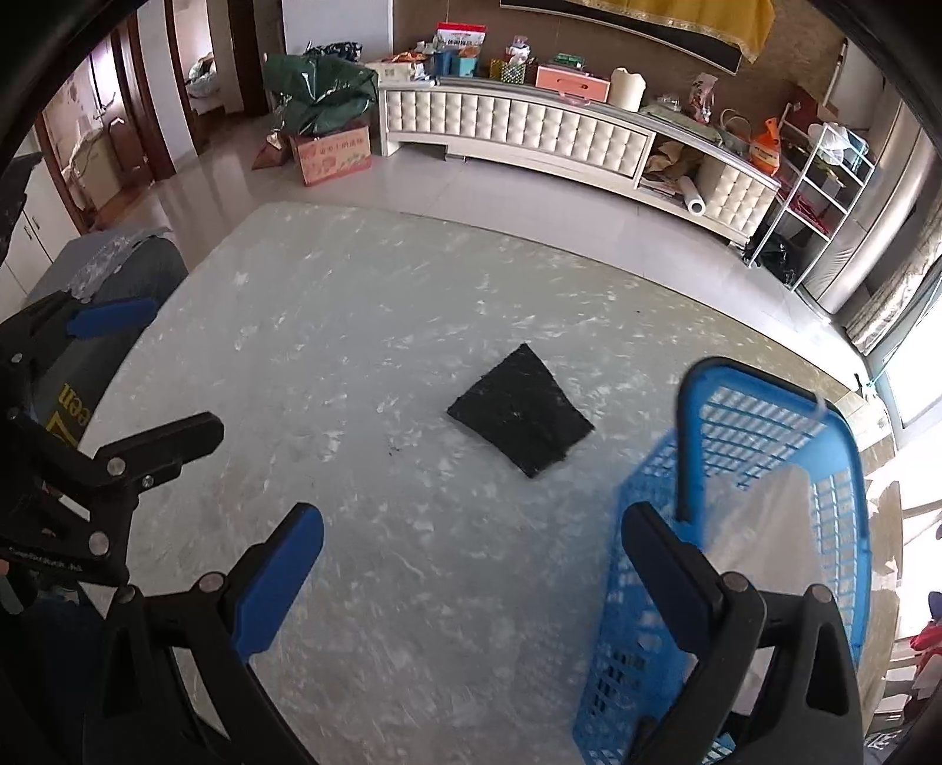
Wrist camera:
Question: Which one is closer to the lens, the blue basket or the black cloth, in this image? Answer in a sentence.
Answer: Out of the blue basket and the black cloth, closest to the camera is the blue basket.

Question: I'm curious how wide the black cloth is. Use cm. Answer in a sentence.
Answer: Measured across, the black cloth comes to 9.0 centimetres.

